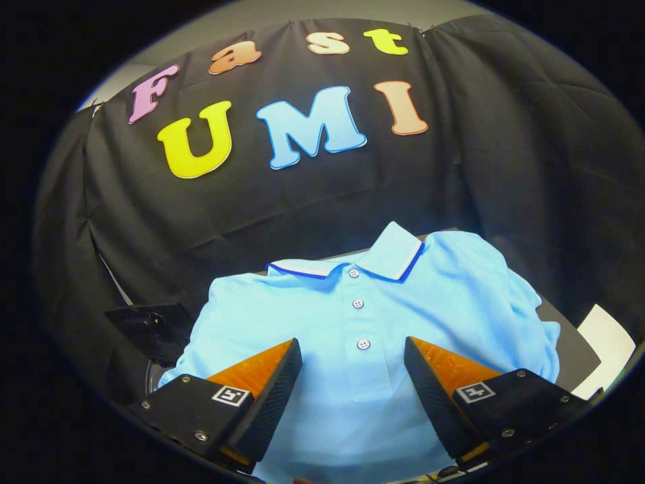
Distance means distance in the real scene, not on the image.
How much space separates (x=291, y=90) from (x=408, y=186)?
0.62m

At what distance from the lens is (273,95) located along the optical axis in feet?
2.05

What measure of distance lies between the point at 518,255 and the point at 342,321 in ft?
2.69

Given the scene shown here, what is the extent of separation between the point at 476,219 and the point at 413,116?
0.55 m

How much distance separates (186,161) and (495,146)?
115.3 cm

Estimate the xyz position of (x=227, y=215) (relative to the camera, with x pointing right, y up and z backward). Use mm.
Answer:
(-362, 116, -775)

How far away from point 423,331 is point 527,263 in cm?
79.2

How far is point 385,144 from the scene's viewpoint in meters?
0.71

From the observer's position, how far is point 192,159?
67.8 centimetres

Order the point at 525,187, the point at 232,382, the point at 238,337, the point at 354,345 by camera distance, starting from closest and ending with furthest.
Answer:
the point at 232,382
the point at 354,345
the point at 238,337
the point at 525,187

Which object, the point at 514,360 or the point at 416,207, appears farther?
the point at 416,207

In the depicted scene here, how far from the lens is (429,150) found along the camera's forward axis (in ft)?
2.37

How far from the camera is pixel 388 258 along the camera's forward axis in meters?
0.22

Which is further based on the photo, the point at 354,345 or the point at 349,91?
the point at 349,91

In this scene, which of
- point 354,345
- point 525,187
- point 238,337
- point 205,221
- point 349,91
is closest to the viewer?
point 354,345

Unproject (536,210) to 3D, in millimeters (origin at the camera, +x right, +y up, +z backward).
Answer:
(719, 139, -476)

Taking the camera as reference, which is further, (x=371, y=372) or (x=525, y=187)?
(x=525, y=187)

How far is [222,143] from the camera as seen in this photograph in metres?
0.68

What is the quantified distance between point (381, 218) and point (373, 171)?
20.9cm

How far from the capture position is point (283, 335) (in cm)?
18.8

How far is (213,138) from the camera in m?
0.66

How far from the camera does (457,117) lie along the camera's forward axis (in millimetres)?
634

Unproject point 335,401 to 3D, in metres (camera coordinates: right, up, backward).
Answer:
(0.004, -0.130, -0.117)
